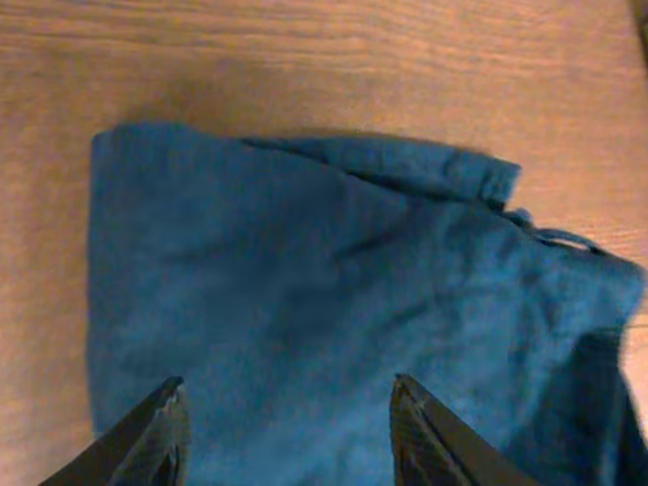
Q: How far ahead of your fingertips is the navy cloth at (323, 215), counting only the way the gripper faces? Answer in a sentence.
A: Measured along the approach axis, the fingertips are short of the navy cloth at (323, 215) by 4.4 in.
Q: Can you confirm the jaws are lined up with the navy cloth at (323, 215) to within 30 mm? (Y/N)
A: Y
